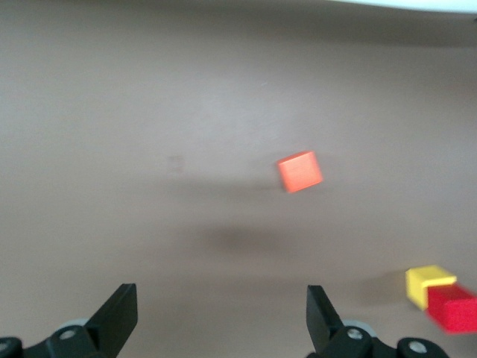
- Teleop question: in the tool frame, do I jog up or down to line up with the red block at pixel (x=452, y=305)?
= Down
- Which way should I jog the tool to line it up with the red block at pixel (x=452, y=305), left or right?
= right
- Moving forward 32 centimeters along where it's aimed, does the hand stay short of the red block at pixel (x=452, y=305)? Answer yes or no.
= No
